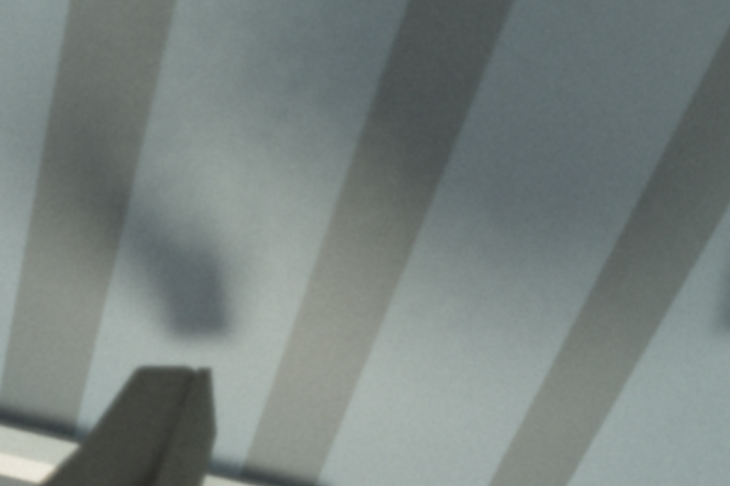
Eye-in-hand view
1. How much more forward travel do the fingers need to be level with the driver bit at [50, 447]? Tell me briefly.
It's 1.1 centimetres.
2. distance gripper fingertips→pixel [253, 418]? Tell me briefly.
Looks like 4.4 centimetres.
3. hmm, the driver bit at [50, 447]... left of my hand or right? Tell me briefly.
Left.
4. Figure out if the end effector must move up or down in its own image frame to point at the driver bit at [50, 447]. Tell me briefly.
Head down to aim at the driver bit at [50, 447].
